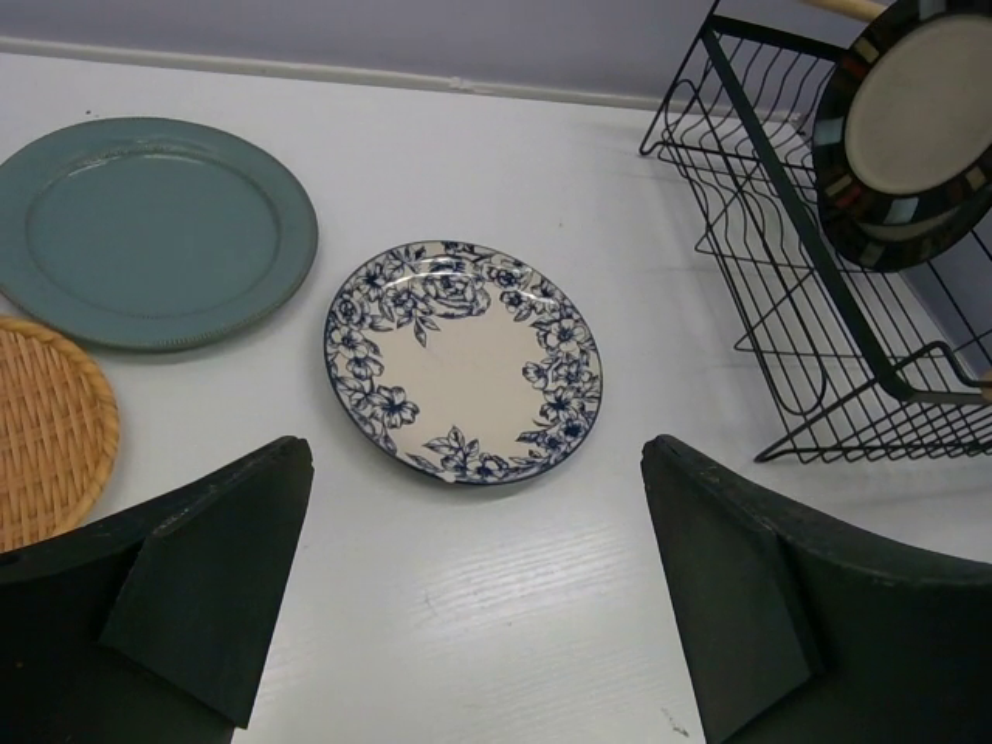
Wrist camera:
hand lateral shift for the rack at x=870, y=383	25.9 centimetres right
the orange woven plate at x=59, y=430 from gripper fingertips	32.2 centimetres
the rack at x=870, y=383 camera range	41.1 centimetres
